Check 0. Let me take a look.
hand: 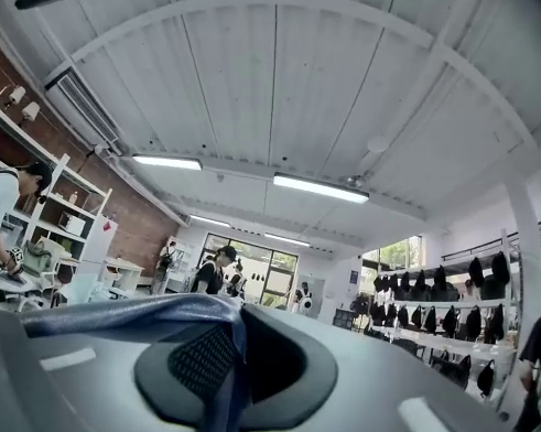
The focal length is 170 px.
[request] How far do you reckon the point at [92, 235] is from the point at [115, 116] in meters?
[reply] 2.10
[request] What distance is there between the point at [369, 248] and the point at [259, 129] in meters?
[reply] 4.43
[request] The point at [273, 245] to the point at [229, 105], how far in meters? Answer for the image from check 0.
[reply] 5.00
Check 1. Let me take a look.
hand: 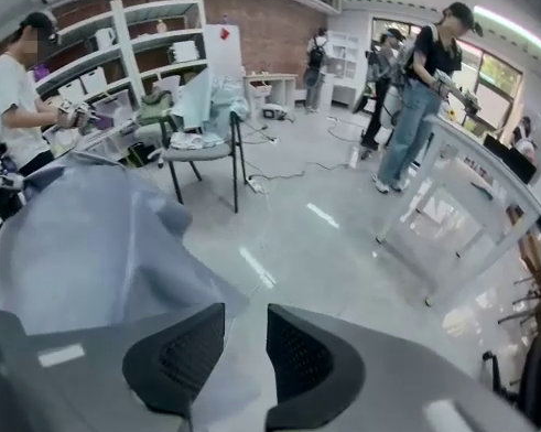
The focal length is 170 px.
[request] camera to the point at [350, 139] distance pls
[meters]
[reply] 2.45
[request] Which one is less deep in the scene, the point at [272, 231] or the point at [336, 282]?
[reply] point at [336, 282]
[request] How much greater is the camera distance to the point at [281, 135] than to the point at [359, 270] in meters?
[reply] 1.43
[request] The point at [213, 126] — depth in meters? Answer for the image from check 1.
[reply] 1.02
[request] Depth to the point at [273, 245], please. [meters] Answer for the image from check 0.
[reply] 6.08
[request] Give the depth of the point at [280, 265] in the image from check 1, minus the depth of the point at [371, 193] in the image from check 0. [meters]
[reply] -1.62
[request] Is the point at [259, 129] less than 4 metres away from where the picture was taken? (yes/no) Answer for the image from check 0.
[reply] yes
